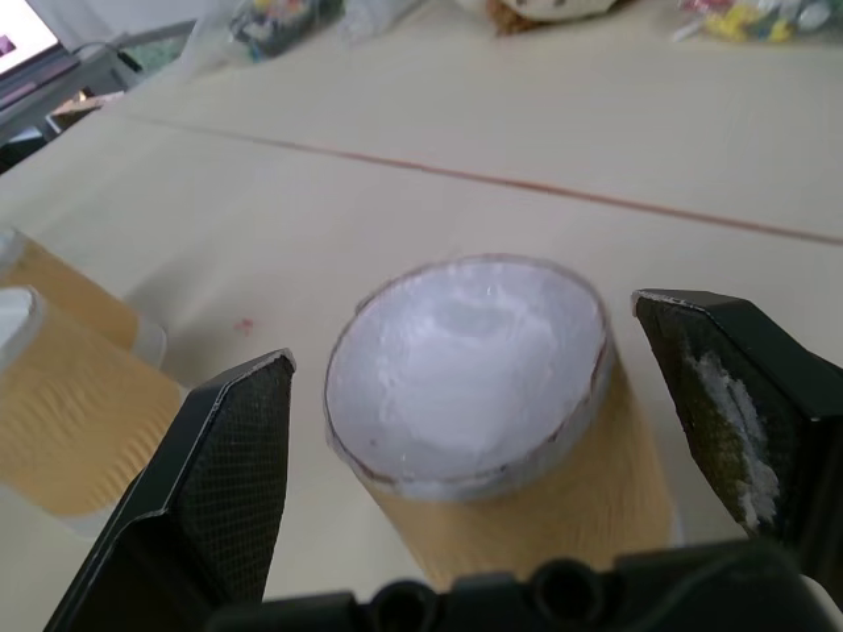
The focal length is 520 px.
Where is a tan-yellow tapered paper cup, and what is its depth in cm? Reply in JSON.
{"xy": [484, 414], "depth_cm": 8.4}
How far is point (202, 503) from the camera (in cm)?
6.4
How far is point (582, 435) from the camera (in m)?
0.081
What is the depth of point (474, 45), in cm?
39.9
